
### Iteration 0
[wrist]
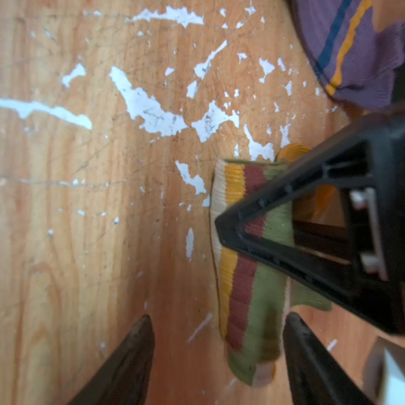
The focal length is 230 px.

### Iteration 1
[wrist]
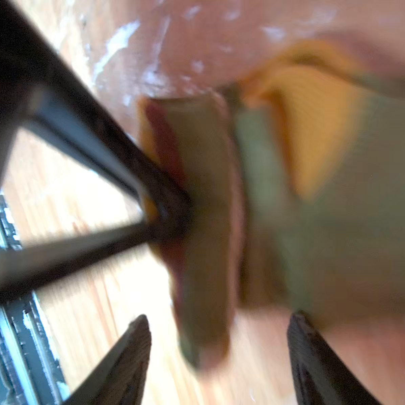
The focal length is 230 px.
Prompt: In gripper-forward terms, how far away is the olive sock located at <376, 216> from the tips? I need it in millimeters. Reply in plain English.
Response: Along the gripper's pointing direction, the olive sock located at <376, 216> lies ahead of the fingertips by 19 mm.


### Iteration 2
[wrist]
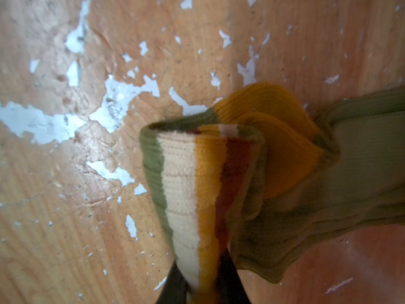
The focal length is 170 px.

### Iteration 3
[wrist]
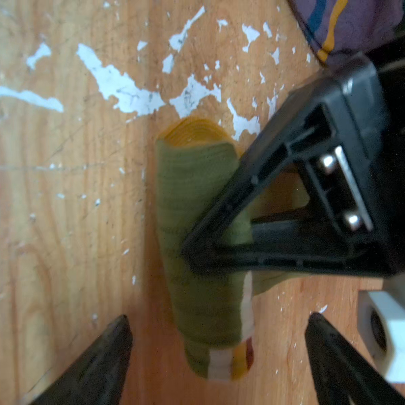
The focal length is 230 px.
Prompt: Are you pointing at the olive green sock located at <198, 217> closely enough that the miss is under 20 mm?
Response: No

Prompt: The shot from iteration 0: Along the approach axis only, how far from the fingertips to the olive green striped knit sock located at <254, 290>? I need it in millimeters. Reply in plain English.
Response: The forward distance from the fingertips along the approach axis to the olive green striped knit sock located at <254, 290> is 19 mm.

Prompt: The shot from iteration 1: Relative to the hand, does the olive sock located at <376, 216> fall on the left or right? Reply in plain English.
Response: Relative to the gripper, the olive sock located at <376, 216> is on the right.


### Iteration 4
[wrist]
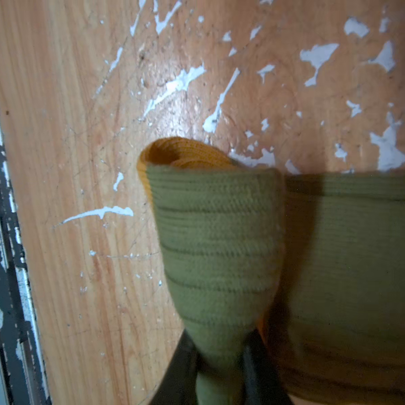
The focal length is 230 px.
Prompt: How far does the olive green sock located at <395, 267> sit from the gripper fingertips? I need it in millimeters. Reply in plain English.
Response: Measured from the fingertips, the olive green sock located at <395, 267> is 74 mm away.

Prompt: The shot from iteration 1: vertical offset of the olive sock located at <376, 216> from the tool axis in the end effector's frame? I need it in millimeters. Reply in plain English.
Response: Aligning the fingers with the olive sock located at <376, 216>, as seen in the wrist camera, takes a vertical move of 37 mm up.

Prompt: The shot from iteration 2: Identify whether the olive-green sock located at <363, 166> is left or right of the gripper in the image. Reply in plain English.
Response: The olive-green sock located at <363, 166> lies to the gripper's right.

